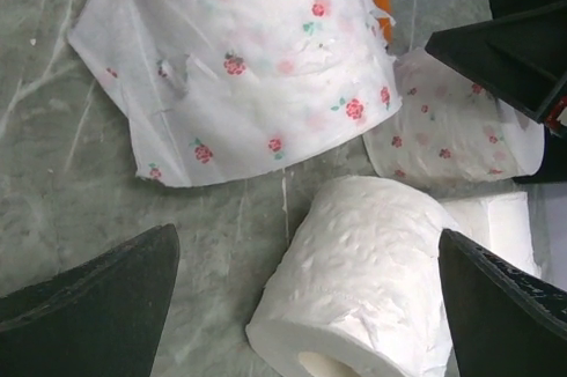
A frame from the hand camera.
are your jaws right of the plain roll located at (347, 330)?
No
Name the horizontal side of the rose-dotted paper towel roll located at (228, 43), as seen in the picture, where the gripper is.
right
If the rose-dotted paper towel roll located at (228, 43) were slid to the plain roll located at (347, 330), which way would it move in the image, down or up?
down
